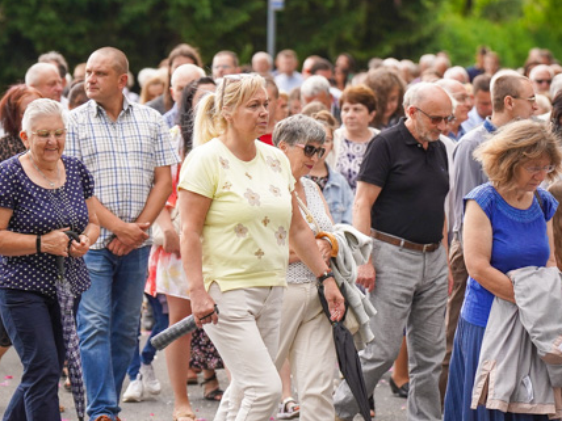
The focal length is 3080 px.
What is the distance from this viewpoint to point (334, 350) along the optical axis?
1618 cm

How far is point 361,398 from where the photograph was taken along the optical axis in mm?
16127

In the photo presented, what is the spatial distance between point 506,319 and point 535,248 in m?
0.38

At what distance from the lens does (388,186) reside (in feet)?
59.8

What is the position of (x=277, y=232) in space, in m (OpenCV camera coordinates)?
(-0.02, 0.11, 15.00)

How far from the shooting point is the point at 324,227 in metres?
16.6

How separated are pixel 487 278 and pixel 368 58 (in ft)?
146

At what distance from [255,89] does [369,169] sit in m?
3.48

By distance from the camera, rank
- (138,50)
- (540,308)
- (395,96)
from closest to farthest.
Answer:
1. (540,308)
2. (395,96)
3. (138,50)

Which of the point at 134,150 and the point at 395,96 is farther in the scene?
the point at 395,96

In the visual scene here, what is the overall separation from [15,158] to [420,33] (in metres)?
43.4

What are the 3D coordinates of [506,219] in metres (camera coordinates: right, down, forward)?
(1.04, 0.04, 14.30)

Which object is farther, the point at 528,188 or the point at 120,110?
the point at 120,110

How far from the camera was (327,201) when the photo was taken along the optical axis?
20.5m

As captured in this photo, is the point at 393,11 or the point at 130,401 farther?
the point at 393,11

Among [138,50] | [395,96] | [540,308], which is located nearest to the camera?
[540,308]

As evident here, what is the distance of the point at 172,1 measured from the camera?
5214 centimetres

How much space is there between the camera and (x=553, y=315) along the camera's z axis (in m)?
14.0

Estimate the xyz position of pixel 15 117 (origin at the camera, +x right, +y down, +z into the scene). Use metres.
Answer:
(-1.60, -0.56, 18.61)

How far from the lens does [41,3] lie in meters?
51.9

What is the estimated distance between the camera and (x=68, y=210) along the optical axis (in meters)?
15.9

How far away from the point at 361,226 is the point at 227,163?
3.39 m

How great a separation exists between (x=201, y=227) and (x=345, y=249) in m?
1.79
